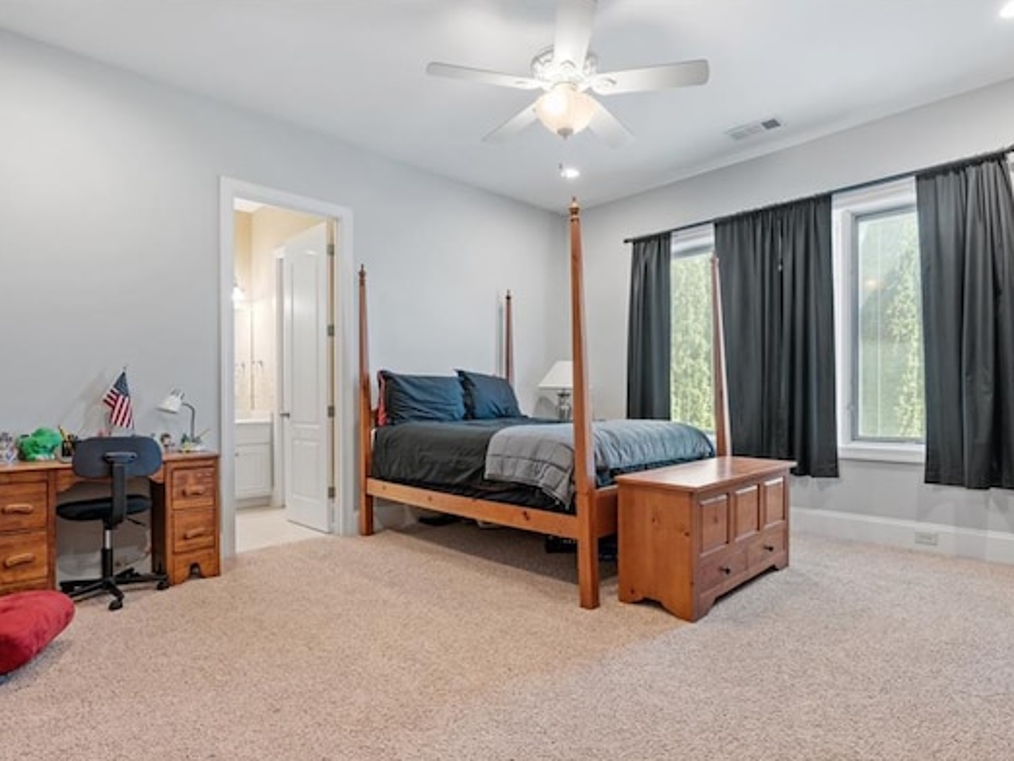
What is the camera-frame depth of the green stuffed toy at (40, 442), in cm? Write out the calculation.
Edge pixels: (17, 444), (62, 444)
Physical size parallel to the image plane: about 22.3 cm
Size in the image = 62 - 17 = 45 px
Focal length: about 610 px
Distance = focal length * physical size / size in the image = 610 * 22.3 / 45 = 302.3 cm
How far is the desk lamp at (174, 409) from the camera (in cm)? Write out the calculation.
Edge pixels: (162, 398), (196, 441)
Physical size parallel to the image plane: about 31.5 cm
Size in the image = sqrt((196 - 162)^2 + (441 - 398)^2) = 55 px
Distance = focal length * physical size / size in the image = 610 * 31.5 / 55 = 349.4 cm
